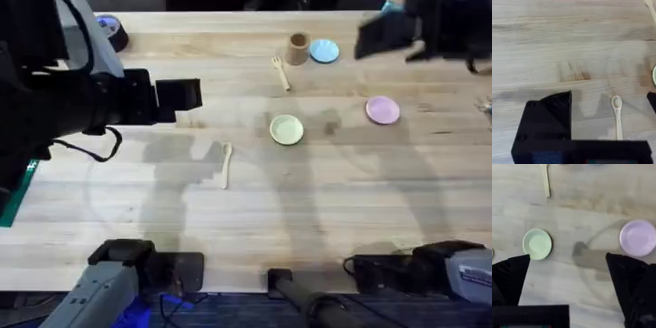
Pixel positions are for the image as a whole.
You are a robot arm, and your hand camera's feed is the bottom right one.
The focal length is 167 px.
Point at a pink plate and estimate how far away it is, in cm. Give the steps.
Position in the image: (638, 237)
Opposite edges: (638, 219), (638, 256)
Span in pixels = 256 - 219 = 37 px
Actual span ≈ 8.3 cm
Distance = focal length · actual span / span in pixels = 167 · 8.3 / 37 = 37.5 cm
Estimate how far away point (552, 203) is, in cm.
42.5
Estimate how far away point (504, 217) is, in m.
0.46
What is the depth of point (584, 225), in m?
0.41
